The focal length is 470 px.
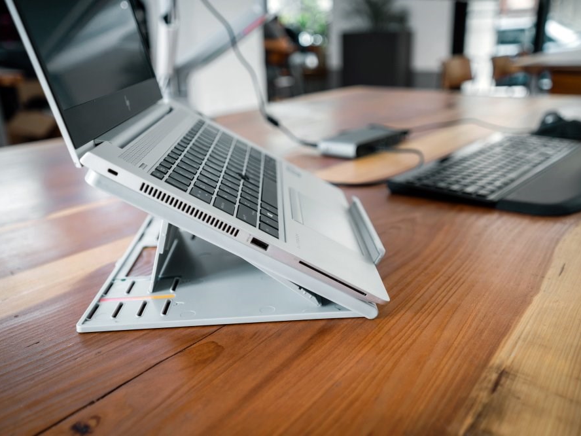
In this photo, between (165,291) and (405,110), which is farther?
(405,110)

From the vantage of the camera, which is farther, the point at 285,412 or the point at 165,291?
the point at 165,291

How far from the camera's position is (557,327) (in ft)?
1.15

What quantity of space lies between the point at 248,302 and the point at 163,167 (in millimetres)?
128

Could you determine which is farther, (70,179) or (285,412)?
(70,179)

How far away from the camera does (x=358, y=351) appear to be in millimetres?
332

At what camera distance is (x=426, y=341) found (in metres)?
0.34

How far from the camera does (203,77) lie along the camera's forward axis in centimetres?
346

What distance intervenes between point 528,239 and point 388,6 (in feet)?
20.0

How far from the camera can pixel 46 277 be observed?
0.46 metres

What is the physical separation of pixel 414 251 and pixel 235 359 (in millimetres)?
249

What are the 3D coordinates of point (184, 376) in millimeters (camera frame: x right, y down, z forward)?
(-69, 104, 311)

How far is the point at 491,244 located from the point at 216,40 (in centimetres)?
95

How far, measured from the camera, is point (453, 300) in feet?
1.31

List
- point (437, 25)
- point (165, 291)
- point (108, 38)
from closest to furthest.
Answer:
point (165, 291), point (108, 38), point (437, 25)

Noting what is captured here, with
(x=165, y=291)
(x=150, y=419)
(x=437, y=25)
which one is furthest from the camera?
(x=437, y=25)

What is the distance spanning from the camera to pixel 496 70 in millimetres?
3860

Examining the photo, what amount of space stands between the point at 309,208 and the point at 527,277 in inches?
8.4

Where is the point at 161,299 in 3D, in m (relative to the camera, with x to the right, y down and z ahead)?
(-0.11, 0.07, 0.40)

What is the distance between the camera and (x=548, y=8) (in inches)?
211

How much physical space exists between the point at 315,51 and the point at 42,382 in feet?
22.0

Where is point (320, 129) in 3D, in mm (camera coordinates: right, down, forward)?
(75, -216, 1165)

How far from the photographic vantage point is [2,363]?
1.09 ft
